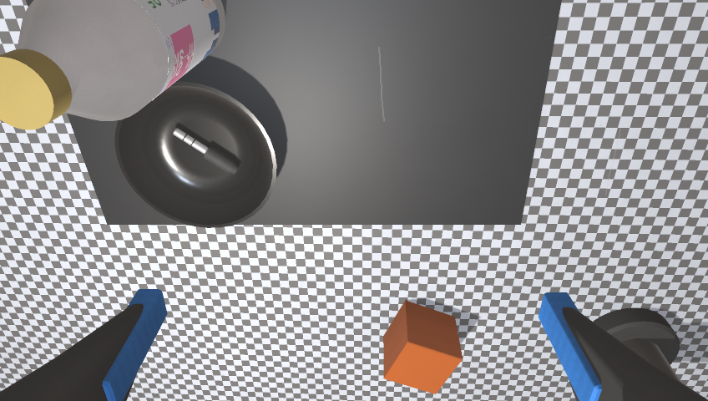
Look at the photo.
Query: How should I move, left or right, to get my gripper in line with the bottle located at column 103, row 57?
[a] left
[b] right
Result: a
Query: How far does the bowl located at column 184, row 167 sit from the gripper fingertips?
[a] 125 in
[b] 59 in
[c] 13 in
[d] 28 in
Result: c
Query: how much do we shift the wrist sideways to center the fingers on point column 295, row 271
[a] 2 in right
[b] 2 in left
Result: b
Query: Find the gripper displacement, left-right and up-down in the camera view, that aligns it with the block located at column 421, row 347.
[a] 2 in left / 10 in up
[b] 2 in right / 10 in up
[c] 2 in right / 10 in down
[d] 2 in left / 10 in down
Result: c
Query: Is the plug located at column 209, row 153 further left than the gripper is?
[a] No
[b] Yes
Result: b
Query: Please report the up or down distance, in the wrist camera image, between the gripper's pointing line and the bottle located at column 103, row 57.
[a] 1 in up
[b] 1 in down
Result: a
Query: Work out how far the gripper fingertips are from point column 534, row 290.
[a] 16 in
[b] 9 in
Result: a
